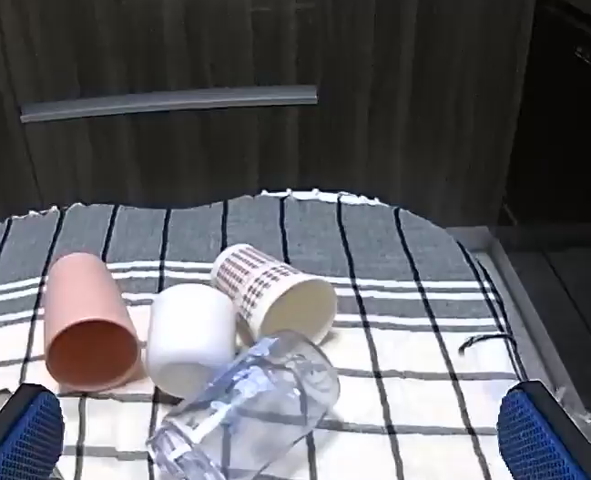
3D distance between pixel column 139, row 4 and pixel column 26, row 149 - 39.3 cm
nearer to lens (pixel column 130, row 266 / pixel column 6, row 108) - Pixel column 130, row 266
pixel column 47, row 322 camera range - 39.3 cm
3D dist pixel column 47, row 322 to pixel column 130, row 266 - 14.8 cm
